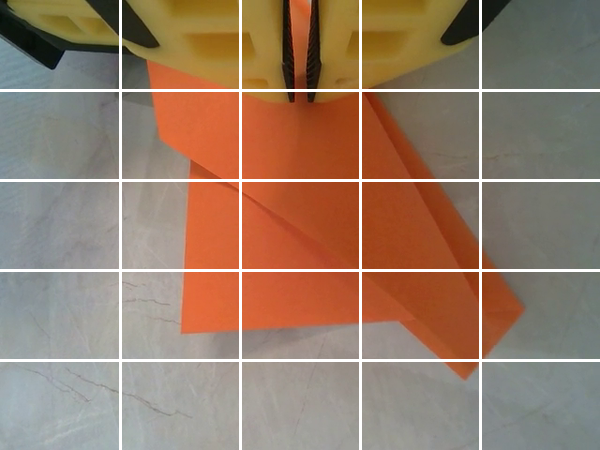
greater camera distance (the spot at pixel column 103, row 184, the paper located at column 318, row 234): the spot at pixel column 103, row 184
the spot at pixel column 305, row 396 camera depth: 3.4 inches
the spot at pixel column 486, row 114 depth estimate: 2.9 inches
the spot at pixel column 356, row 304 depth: 3.1 inches
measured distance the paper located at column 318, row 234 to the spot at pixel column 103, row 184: 4.3 inches
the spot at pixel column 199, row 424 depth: 4.0 inches
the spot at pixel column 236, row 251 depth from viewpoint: 3.8 inches
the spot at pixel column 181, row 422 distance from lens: 4.2 inches
